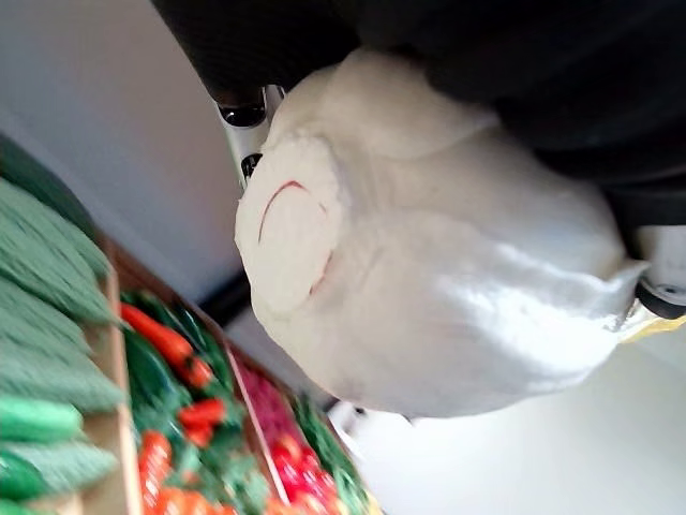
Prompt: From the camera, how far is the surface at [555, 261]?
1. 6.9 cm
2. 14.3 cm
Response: 1

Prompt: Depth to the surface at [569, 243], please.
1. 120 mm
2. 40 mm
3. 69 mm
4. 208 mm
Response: 3

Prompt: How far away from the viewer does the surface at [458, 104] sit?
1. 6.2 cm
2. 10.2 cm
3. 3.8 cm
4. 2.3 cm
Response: 1

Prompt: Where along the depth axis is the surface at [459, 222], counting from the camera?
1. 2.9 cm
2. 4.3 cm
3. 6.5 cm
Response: 3

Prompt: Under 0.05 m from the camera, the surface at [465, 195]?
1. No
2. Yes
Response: 1

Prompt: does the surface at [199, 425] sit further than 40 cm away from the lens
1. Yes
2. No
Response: 1

